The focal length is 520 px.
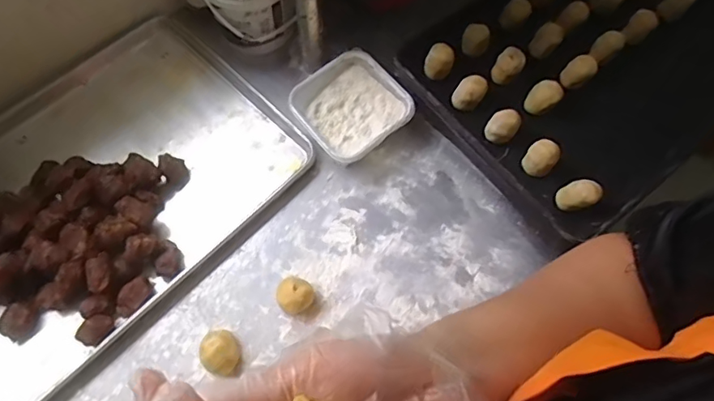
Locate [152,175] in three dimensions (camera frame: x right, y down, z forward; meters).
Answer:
(-0.300, -0.038, 0.767)

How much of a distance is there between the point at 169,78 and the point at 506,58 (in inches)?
22.36

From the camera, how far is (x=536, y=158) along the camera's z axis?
28.86 inches

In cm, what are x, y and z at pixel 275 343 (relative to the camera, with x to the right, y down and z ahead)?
(-10.8, 18.9, 71.4)

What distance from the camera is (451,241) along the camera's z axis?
2.612 feet

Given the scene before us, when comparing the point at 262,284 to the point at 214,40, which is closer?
the point at 262,284

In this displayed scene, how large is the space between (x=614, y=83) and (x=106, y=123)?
84.2cm

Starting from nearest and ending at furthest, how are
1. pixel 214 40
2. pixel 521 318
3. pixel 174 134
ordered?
pixel 521 318 < pixel 174 134 < pixel 214 40

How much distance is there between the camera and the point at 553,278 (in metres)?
0.363

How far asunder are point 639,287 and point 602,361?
110 mm

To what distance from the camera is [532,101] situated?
0.799 meters

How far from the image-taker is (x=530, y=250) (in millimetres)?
786

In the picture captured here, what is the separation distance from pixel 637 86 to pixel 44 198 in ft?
3.055

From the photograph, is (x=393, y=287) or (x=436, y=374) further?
(x=393, y=287)

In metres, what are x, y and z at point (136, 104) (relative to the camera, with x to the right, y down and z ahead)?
(-0.380, -0.167, 0.890)

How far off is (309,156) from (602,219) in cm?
44.1

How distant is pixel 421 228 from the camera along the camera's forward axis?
80.2 centimetres

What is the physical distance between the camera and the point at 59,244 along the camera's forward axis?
0.714m

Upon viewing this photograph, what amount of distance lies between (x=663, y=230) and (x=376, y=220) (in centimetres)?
47.1

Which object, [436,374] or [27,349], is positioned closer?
[436,374]

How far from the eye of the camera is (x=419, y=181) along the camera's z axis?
2.738 feet

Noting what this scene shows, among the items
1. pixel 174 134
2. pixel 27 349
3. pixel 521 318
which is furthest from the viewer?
pixel 174 134

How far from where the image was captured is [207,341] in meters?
0.697
